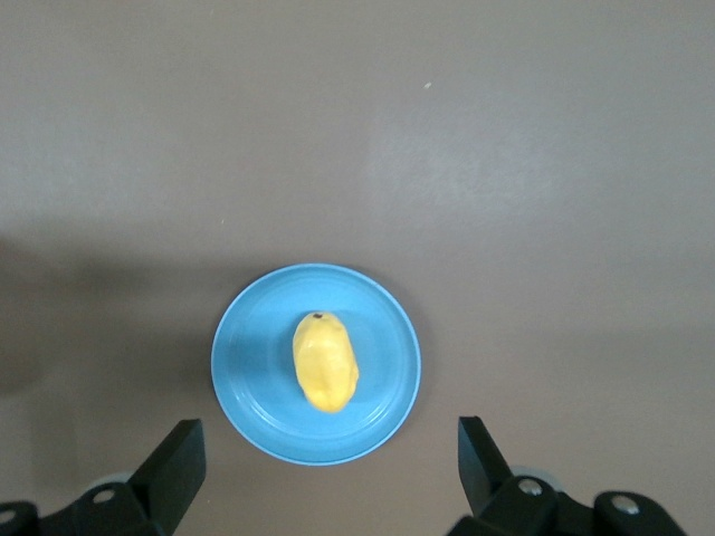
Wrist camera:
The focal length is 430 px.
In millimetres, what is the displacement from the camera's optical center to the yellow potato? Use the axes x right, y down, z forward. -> [-29, 78, 363]
